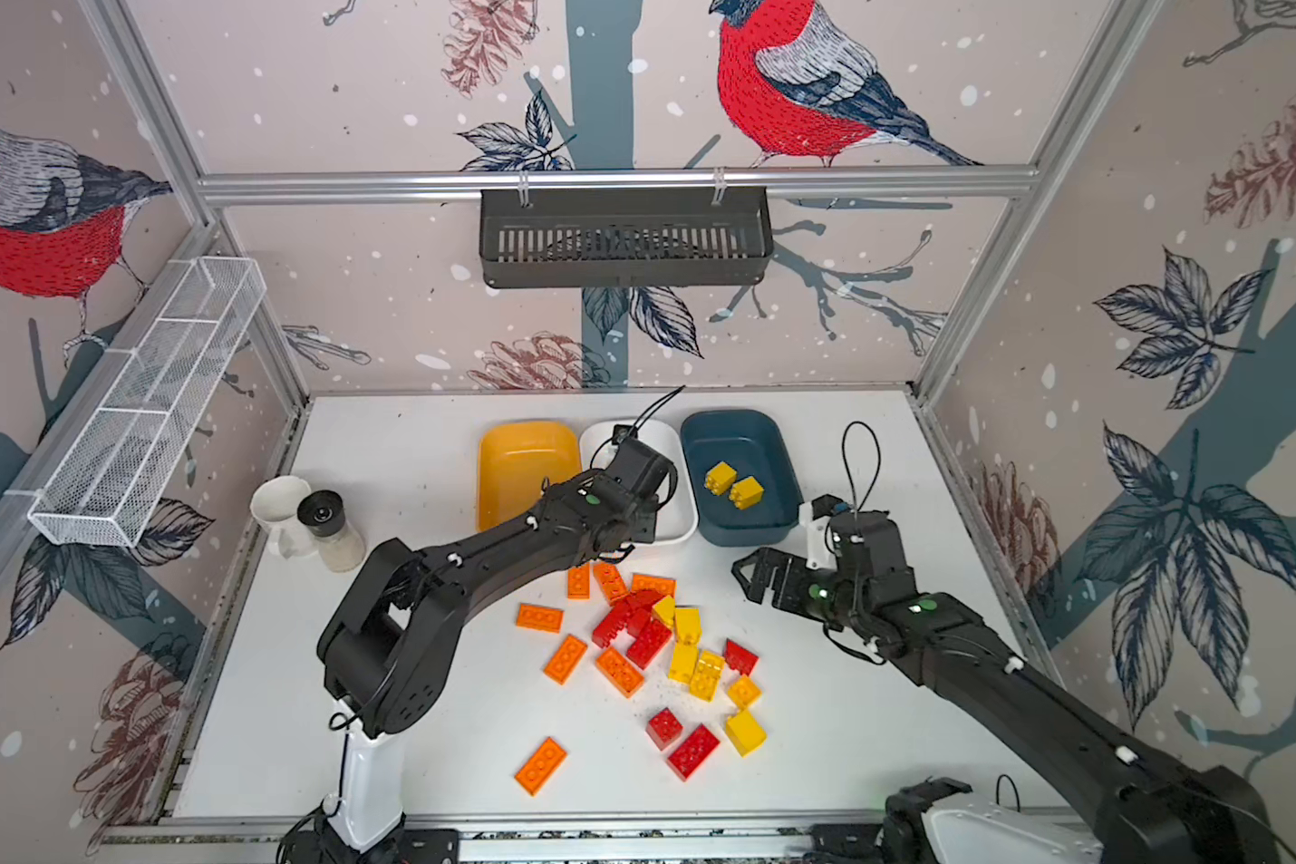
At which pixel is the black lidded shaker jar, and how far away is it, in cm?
(323, 509), 93.0 cm
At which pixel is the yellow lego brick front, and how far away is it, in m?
(745, 732), 0.828 m
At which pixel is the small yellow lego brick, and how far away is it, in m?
(745, 691), 0.869 m
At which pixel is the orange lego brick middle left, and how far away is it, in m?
(565, 656), 0.902 m
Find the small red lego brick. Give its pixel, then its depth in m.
(662, 727), 0.812 m
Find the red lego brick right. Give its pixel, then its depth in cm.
(740, 659), 88.0 cm
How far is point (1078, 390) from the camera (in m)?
0.898
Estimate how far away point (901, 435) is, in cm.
117.4
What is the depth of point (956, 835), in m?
0.605
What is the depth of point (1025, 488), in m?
0.994
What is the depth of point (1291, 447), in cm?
60.8
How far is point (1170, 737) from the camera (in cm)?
75.4
